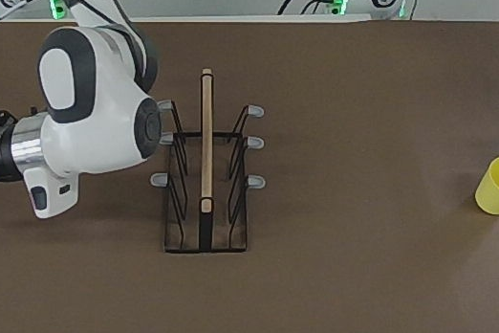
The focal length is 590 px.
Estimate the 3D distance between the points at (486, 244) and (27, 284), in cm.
73.5
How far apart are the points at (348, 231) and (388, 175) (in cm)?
13.8
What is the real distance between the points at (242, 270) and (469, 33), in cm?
72.7
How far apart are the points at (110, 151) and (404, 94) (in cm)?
68.4
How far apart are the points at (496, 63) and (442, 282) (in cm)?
51.3
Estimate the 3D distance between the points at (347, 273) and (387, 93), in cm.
38.8
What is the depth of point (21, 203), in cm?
99.1
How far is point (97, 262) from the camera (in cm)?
92.8
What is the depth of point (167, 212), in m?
0.98
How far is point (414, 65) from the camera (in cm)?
118.0
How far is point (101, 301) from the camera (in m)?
0.89
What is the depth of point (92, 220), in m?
0.97
